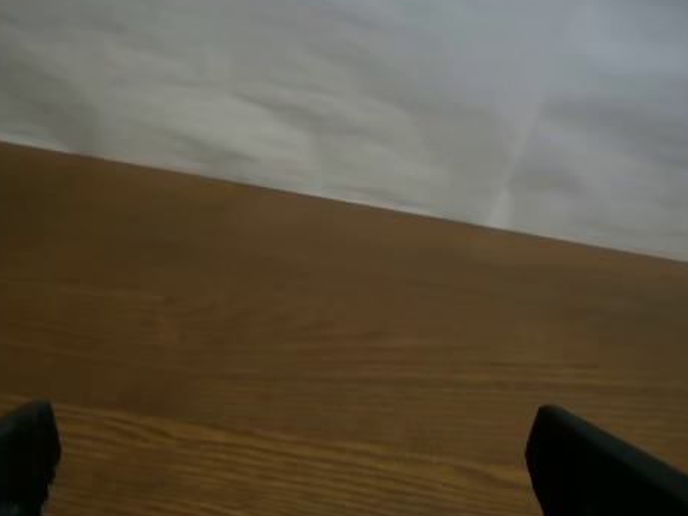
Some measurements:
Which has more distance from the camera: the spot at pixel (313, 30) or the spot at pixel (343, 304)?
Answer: The spot at pixel (313, 30).
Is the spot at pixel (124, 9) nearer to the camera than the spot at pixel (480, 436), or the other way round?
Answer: The spot at pixel (480, 436).
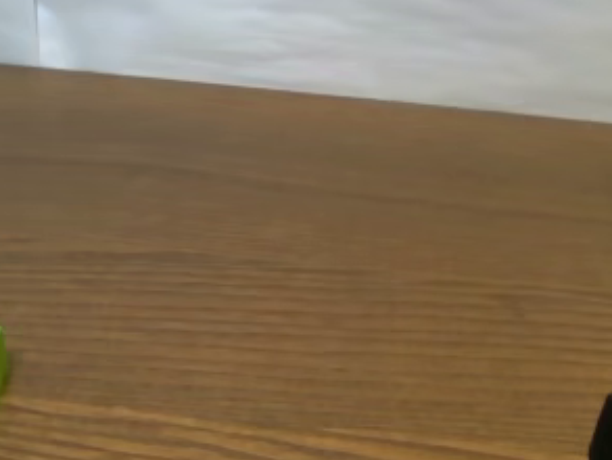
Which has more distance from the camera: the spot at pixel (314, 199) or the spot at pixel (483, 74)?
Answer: The spot at pixel (483, 74).
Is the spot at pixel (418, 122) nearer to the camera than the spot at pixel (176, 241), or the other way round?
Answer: The spot at pixel (176, 241).
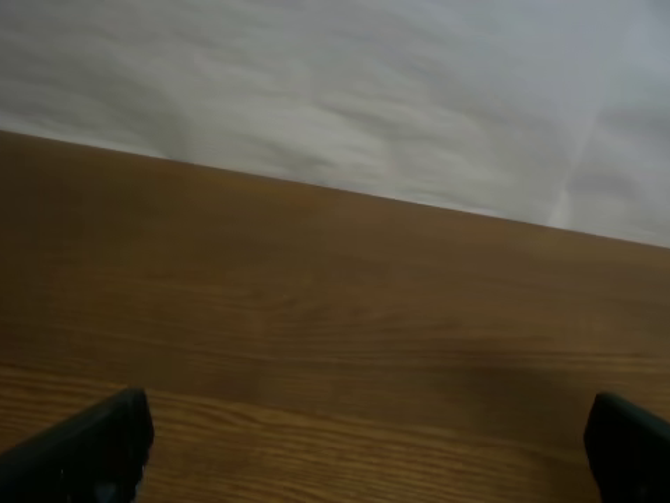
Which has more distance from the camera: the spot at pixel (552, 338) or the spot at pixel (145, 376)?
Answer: The spot at pixel (552, 338).
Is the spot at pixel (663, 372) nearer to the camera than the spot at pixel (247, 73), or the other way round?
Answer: The spot at pixel (663, 372).
